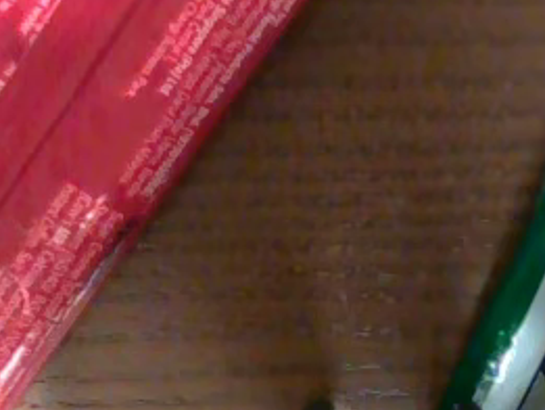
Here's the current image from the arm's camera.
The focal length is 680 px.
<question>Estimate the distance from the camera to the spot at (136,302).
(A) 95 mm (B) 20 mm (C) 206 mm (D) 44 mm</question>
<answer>A</answer>
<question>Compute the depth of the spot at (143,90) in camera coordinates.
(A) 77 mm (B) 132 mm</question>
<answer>A</answer>
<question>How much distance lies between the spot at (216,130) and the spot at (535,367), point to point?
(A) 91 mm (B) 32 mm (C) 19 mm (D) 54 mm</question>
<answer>D</answer>
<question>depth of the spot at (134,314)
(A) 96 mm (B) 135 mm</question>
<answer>A</answer>
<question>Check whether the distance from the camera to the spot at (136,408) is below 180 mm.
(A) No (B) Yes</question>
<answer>B</answer>
